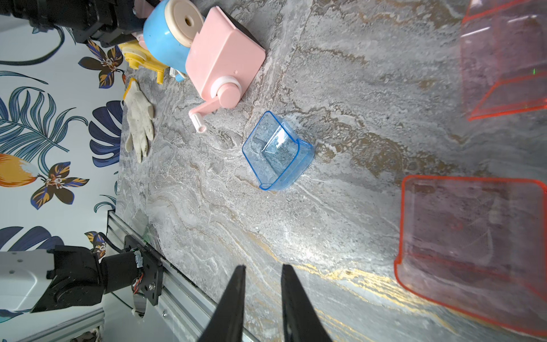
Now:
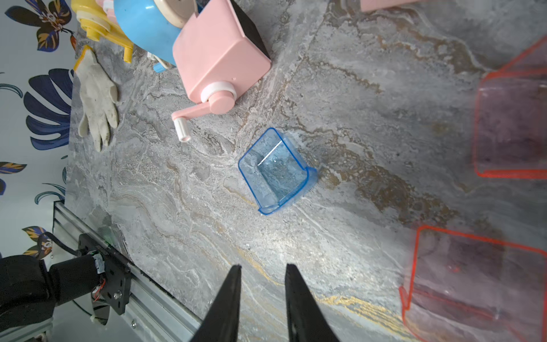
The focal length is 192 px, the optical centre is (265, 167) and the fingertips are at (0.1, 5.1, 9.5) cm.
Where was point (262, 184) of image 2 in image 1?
[267, 168]
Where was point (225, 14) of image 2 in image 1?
[219, 18]
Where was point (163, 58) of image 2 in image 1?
[181, 71]
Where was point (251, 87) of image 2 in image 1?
[253, 82]
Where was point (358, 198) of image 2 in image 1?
[353, 167]
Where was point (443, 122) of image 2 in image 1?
[429, 77]
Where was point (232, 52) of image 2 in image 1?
[228, 44]
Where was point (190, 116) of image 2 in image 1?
[203, 111]
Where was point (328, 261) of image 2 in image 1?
[329, 234]
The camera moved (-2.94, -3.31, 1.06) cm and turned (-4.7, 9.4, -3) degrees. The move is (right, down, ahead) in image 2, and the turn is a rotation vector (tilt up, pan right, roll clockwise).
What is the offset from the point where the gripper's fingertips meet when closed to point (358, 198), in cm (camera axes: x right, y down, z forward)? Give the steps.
Match in image 1: (353, 167)
Lens distortion: small
Corrected for the turn = (353, 167) rotated by (4.7, -9.4, 3) degrees = (318, 155)
Shift in y = 155 − 198 = -43 px
Pixels from centre = 155 − 167 = -12 px
Depth = (focal length × move down − pixels from centre × move ahead) / shift = (192 × (-3.31) − (-12) × 1.06) / (-43) = (-635.52 − (-12.72)) / (-43) = -622.8 / (-43) = 14.5 cm
Right of the camera ≈ 7.1 cm
Down from the camera ≈ 2.2 cm
From the fingertips = (right, down, depth) − fingertips = (7.1, 2.2, 14.5) − (0.1, 5.1, 9.5) = (7.0, -2.9, 5.0) cm
Is that point where the fingertips would close? no
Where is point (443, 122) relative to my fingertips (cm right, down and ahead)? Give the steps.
Match in image 1: (429, 77)
Lens distortion: small
Corrected for the turn = (429, 77) rotated by (4.7, -9.4, 3) degrees = (390, 76)
Shift in x = 390 − 443 = -53 px
Pixels from centre = 390 − 265 = 125 px
Depth = (focal length × move right − pixels from centre × move ahead) / shift = (192 × (-2.94) − 125 × 1.06) / (-53) = (-564.48 − 132.5) / (-53) = -696.98 / (-53) = 13.2 cm
Right of the camera ≈ 12.3 cm
Down from the camera ≈ -2.9 cm
From the fingertips = (right, down, depth) − fingertips = (12.3, -2.9, 13.2) − (0.1, 5.1, 9.5) = (12.2, -8.0, 3.7) cm
Is that point where the fingertips would close? no
